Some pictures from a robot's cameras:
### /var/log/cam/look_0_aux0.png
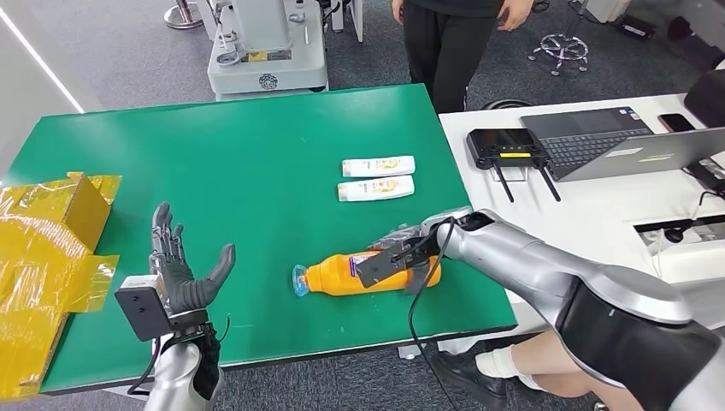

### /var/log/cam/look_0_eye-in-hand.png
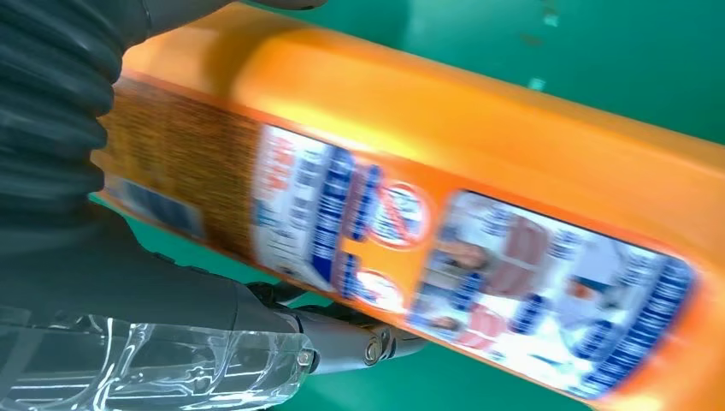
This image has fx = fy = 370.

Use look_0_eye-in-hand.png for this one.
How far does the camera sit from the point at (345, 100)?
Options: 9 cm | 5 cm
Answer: 9 cm
